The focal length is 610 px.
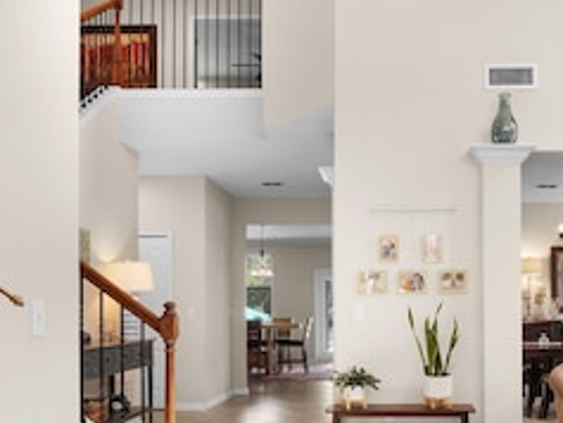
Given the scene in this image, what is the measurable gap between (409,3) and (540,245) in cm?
456

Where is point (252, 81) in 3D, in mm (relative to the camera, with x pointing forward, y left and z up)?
(8373, 259, 1582)

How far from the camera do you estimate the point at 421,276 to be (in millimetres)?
4606

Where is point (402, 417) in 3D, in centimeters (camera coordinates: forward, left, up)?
(435, -93, -157)

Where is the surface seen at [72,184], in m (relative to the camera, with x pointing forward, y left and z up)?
(2.46, 0.73, 0.07)

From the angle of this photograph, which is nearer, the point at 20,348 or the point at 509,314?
the point at 20,348

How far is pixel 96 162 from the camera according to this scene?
6.01 m

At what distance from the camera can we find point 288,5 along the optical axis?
573 cm

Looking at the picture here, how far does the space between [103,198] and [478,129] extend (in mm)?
3495

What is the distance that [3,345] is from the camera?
1970mm

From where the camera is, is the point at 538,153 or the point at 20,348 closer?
the point at 20,348

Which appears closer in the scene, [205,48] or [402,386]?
[402,386]

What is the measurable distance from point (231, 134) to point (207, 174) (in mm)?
1423

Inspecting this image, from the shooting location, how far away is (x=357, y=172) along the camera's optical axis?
4.79 metres

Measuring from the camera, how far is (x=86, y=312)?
586 centimetres

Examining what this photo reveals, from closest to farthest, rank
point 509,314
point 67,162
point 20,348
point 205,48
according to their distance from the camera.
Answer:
1. point 20,348
2. point 67,162
3. point 509,314
4. point 205,48

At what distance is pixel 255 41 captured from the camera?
837 cm

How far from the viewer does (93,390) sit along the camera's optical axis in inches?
225

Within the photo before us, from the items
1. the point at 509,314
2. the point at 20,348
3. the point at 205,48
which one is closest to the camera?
the point at 20,348

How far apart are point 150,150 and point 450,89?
3493mm

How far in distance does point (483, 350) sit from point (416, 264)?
0.85 m

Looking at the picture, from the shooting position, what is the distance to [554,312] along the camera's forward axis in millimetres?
7809

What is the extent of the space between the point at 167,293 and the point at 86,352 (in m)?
3.18
